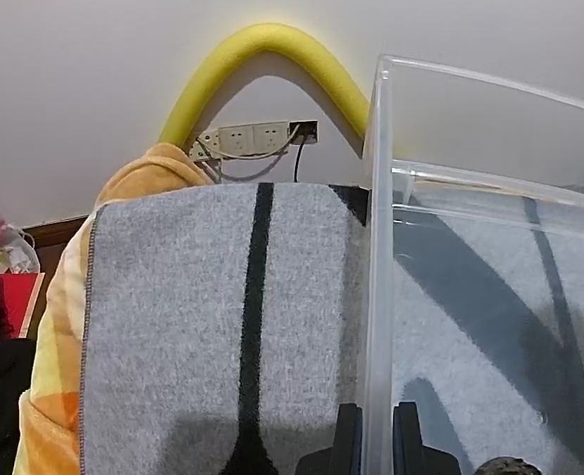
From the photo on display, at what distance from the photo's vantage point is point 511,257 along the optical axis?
0.19m

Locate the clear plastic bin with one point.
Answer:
(524, 191)

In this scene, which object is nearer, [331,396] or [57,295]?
[331,396]

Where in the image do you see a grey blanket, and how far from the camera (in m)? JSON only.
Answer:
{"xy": [215, 303], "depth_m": 0.175}

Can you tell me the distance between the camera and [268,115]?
102.8 centimetres

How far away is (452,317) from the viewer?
6.76 inches

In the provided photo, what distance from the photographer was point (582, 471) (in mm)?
124

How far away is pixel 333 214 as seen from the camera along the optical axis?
0.673 feet

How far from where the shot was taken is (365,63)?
0.94 meters

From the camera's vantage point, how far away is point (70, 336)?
0.30 meters

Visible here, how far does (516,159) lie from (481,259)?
5.2 cm

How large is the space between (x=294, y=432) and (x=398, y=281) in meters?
0.08

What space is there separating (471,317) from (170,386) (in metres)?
0.13

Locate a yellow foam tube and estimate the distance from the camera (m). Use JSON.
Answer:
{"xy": [270, 39], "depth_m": 0.844}

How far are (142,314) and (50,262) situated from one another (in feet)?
4.13

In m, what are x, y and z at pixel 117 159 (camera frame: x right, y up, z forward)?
(-0.471, 0.217, 1.076)

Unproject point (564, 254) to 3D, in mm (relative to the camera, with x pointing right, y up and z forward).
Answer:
(138, -5, 189)

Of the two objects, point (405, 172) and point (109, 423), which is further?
point (405, 172)

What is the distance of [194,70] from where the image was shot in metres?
0.93

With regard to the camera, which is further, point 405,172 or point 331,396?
point 405,172
